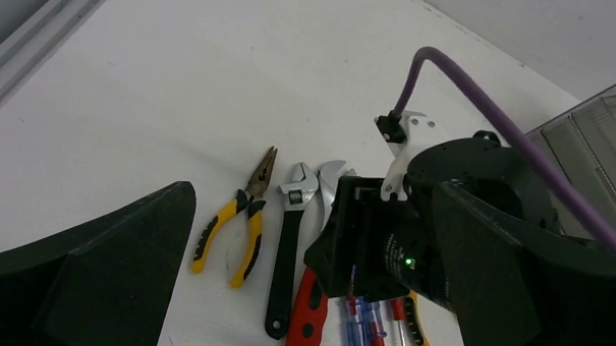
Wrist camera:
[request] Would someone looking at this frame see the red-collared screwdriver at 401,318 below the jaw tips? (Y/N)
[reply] Y.
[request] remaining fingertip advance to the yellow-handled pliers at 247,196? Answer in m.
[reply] Still 0.146 m.
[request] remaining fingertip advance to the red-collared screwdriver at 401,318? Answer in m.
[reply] Still 0.047 m.
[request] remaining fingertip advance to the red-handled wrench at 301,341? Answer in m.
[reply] Still 0.014 m.
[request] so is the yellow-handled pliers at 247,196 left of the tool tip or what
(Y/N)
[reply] Y.
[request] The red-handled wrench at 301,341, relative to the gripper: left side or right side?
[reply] That's left.
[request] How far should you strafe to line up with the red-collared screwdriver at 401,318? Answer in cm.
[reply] Approximately 8.6 cm to the right.
